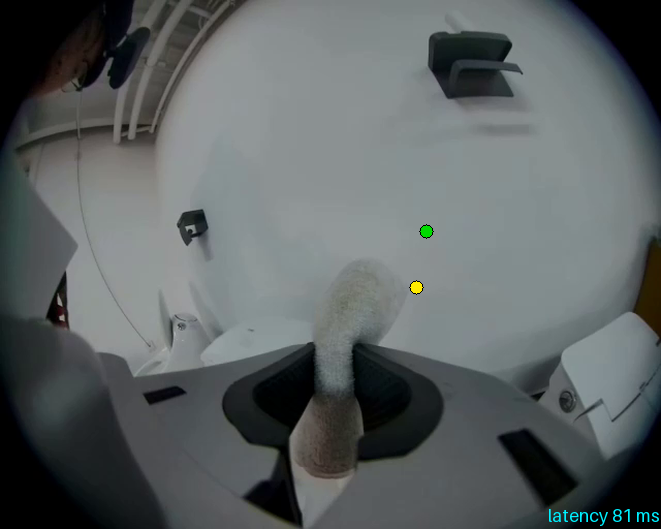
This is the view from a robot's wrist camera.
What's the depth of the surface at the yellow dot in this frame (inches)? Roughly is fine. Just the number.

14

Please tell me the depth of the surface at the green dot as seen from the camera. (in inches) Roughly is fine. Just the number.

12

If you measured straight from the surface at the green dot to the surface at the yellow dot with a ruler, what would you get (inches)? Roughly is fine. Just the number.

5

